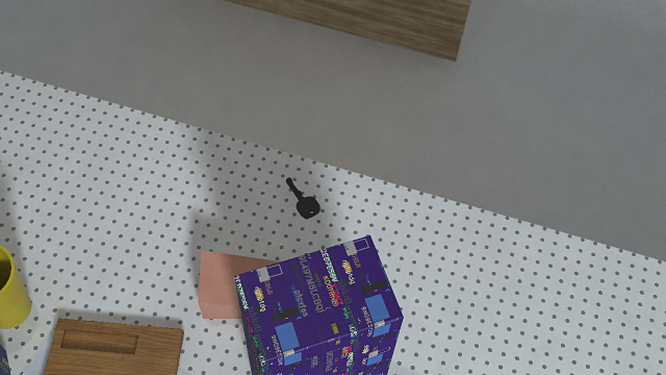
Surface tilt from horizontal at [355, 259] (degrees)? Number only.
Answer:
0
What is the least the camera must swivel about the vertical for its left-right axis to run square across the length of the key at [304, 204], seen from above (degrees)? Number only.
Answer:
36
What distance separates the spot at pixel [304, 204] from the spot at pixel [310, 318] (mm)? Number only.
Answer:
345
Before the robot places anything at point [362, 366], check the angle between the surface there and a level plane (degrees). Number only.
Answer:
90
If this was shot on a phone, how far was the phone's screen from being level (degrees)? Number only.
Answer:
30
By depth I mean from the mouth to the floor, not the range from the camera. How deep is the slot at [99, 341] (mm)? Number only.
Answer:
5
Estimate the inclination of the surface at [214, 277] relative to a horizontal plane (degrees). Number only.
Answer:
20
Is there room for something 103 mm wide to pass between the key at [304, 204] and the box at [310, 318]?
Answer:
yep
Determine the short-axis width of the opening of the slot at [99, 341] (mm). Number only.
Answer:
21
